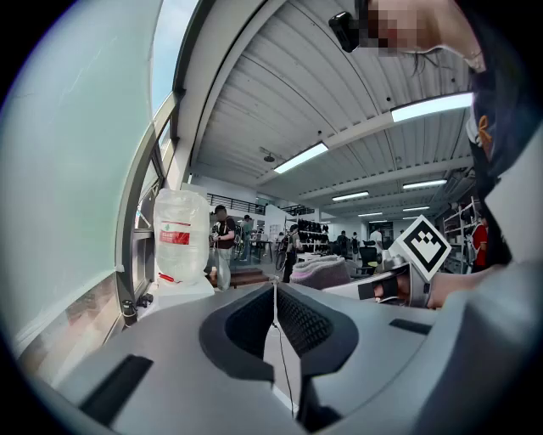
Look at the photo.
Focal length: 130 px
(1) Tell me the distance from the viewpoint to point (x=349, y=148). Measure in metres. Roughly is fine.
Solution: Roughly 2.1 m.
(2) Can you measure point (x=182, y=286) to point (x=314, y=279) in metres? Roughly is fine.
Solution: Roughly 0.7 m.
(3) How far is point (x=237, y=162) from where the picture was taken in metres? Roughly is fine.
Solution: Roughly 3.0 m.
